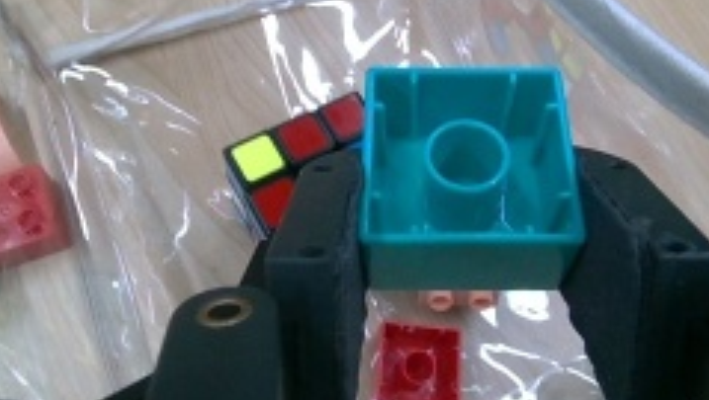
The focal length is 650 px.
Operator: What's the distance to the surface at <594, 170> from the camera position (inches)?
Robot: 3.4
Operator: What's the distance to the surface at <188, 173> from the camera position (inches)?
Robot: 11.4
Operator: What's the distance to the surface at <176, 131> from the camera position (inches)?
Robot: 11.7
